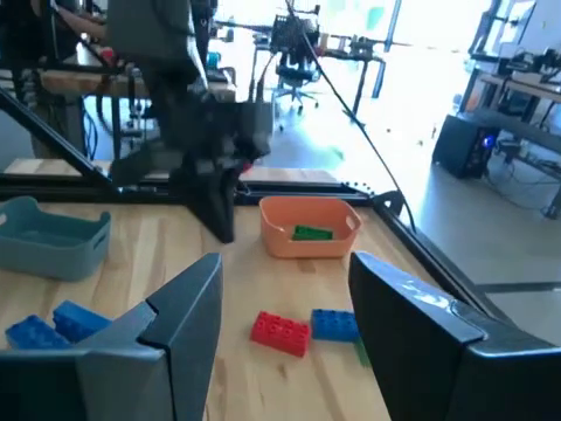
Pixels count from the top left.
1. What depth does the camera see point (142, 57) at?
That's 10.4 inches.
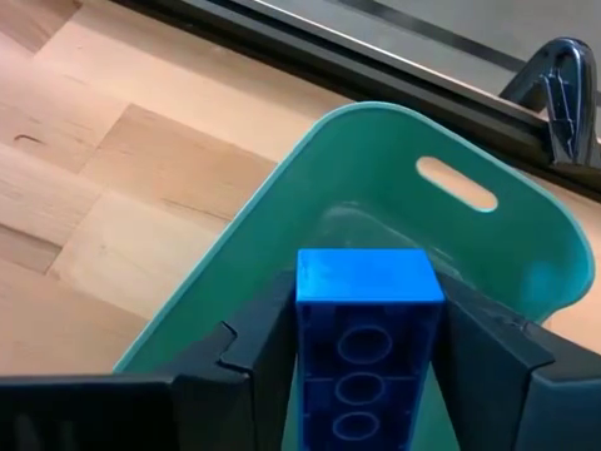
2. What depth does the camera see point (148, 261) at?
That's 6.9 inches.
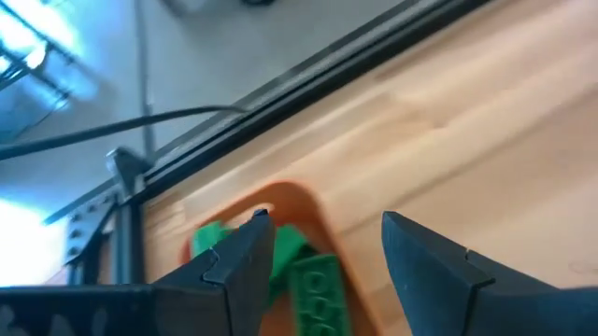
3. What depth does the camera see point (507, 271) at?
That's 2.5 inches.
